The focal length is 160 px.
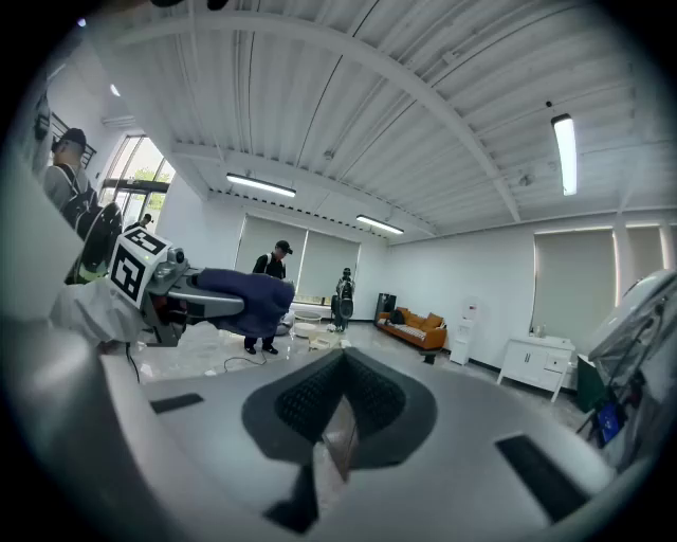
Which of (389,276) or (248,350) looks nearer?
(248,350)

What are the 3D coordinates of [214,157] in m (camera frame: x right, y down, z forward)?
(-1.960, -1.717, 1.696)

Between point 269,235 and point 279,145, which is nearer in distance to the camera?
point 279,145

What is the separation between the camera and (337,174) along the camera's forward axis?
7.578 feet

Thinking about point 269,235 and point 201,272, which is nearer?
point 201,272

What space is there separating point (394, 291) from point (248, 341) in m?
4.073

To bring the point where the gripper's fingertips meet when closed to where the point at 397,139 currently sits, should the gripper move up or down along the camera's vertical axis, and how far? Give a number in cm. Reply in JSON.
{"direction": "up", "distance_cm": 152.8}

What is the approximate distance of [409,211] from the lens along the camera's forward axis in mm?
3098

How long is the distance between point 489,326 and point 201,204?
7.193m

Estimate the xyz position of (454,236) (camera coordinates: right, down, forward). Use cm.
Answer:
(261.0, -81.5, 330.0)

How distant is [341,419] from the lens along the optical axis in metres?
0.549

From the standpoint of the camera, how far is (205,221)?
10.921 ft

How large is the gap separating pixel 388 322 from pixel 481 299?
2.208 meters

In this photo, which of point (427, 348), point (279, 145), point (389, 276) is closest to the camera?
point (279, 145)

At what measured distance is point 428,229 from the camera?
3.442 metres

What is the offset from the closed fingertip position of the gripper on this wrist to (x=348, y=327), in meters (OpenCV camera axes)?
(0.128, 1.497, 4.101)

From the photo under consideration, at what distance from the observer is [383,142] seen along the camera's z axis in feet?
5.009

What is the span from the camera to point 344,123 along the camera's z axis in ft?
4.389

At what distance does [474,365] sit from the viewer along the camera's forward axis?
2.272 m

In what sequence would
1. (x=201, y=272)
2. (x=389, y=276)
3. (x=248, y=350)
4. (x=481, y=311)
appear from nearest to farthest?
1. (x=201, y=272)
2. (x=248, y=350)
3. (x=481, y=311)
4. (x=389, y=276)

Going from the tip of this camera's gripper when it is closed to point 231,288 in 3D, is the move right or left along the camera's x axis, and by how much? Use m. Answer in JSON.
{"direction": "left", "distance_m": 0.147}

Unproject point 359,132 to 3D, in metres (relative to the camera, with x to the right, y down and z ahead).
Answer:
(0.167, -1.539, 1.445)

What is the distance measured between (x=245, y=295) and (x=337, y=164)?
2459 millimetres

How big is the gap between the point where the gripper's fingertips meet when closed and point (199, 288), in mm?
202

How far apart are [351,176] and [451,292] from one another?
10.354ft

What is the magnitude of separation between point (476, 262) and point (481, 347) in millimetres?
1720

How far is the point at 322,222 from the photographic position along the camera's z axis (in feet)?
14.604
